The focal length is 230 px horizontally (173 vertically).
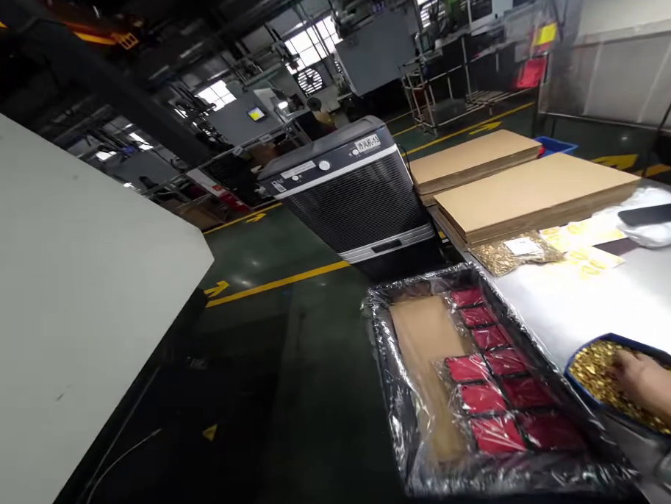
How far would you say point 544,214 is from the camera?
64.4 cm

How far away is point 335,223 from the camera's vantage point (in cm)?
120.1

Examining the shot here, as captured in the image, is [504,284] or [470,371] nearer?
[470,371]

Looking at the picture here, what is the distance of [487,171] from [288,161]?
0.82 m

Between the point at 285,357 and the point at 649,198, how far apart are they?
80.02 inches

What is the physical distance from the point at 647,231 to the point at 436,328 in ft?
2.32

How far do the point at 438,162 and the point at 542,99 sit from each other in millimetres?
488

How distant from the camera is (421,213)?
1198 millimetres

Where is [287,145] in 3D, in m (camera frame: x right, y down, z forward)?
(-0.713, -2.166, 3.575)

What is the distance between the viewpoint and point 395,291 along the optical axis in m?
0.74

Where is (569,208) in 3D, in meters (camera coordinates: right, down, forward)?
(0.748, -0.184, 0.625)

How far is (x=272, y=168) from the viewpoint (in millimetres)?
987

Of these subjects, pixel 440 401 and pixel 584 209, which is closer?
pixel 440 401

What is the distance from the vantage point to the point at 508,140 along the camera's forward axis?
0.88 meters

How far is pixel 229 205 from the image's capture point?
454.2 cm

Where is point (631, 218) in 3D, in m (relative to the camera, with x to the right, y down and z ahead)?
(0.876, -0.132, 0.555)

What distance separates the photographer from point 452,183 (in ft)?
2.94

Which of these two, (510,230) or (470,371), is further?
(510,230)

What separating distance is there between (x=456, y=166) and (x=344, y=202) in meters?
0.55

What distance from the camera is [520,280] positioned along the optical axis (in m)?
0.63

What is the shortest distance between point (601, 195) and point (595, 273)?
325 mm
